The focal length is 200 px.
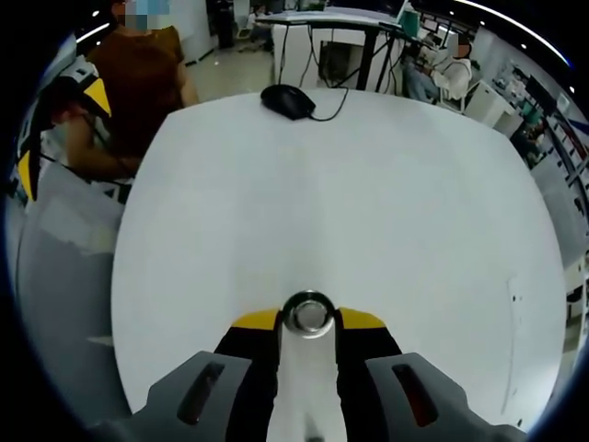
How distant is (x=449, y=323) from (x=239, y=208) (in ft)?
0.902

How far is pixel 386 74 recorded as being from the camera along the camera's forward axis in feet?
4.674

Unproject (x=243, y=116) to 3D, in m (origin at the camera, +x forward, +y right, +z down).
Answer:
(0.290, -0.100, -0.185)

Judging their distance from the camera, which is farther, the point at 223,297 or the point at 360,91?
the point at 360,91

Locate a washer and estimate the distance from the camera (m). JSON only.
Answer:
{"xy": [308, 316], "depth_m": 0.118}

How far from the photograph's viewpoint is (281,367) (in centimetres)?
14.0

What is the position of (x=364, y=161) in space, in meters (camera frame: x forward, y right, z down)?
(0.246, 0.085, -0.085)

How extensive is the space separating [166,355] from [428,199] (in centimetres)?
36.8

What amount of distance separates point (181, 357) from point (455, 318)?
0.984 feet

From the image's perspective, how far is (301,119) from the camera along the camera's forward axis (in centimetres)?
28.5

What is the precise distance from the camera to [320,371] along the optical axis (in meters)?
0.139

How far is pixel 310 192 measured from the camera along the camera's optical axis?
21.9 centimetres

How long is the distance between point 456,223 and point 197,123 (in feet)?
1.473

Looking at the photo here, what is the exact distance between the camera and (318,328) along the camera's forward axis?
11.6 centimetres

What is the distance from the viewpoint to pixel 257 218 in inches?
8.02

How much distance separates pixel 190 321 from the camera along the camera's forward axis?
0.153 meters

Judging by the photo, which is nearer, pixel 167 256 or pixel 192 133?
pixel 167 256

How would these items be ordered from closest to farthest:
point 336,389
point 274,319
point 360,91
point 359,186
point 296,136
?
point 274,319 → point 336,389 → point 359,186 → point 296,136 → point 360,91
